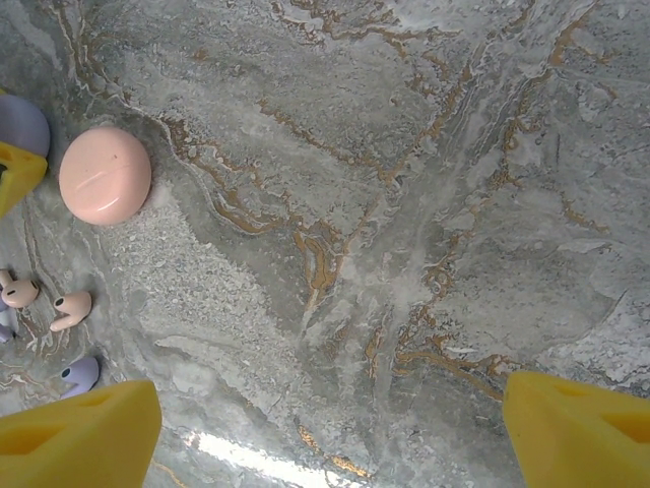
does the pink case at (105,173) exceed 44 cm in distance from the camera
no
What distance is the grey marble tabletop at (406,203) from the camera at?
approx. 16.4 cm
For this image, determine the depth of the surface at (530,390).
approx. 8.2 cm
Next, the distance between the pink case at (105,173) and the surface at (605,187).
approx. 21.3 cm
The grey marble tabletop at (406,203) to the surface at (285,356), how far?
approx. 8.5 cm
I want to know how far the surface at (244,344) is from the camera.
approx. 18.3 cm
